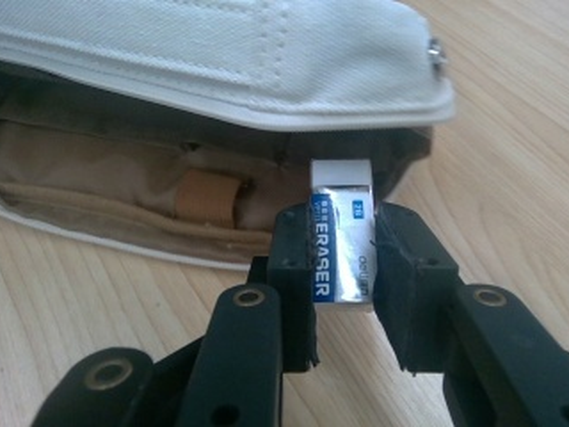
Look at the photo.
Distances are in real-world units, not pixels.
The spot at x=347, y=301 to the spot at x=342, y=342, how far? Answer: My estimate is 0.060 metres.
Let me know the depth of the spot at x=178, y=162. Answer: The spot at x=178, y=162 sits about 0.176 metres away.
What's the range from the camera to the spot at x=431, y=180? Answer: Its depth is about 0.163 metres.
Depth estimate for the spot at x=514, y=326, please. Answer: Looks like 0.059 metres.
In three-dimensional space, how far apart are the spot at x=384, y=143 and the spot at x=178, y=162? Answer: It comes to 0.091 metres.
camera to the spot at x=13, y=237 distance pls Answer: 0.182 metres or so.
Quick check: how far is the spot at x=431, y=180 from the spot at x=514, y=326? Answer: About 0.112 metres.
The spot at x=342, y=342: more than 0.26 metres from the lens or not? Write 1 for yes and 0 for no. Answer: 0
